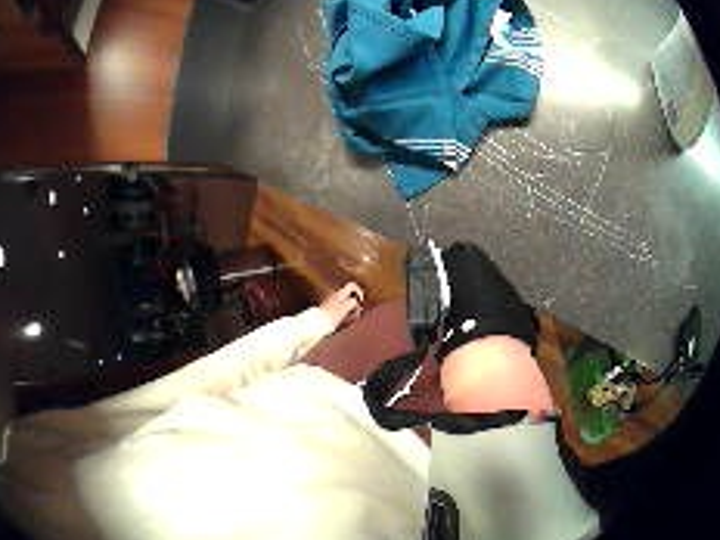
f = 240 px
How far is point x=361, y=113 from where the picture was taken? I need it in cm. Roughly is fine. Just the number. 23
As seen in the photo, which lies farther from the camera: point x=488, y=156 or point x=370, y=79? point x=488, y=156
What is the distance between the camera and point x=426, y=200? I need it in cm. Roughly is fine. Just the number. 29
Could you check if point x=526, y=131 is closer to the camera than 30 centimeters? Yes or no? Yes.
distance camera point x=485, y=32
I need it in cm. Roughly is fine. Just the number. 16
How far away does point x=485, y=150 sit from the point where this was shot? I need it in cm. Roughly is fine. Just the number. 23
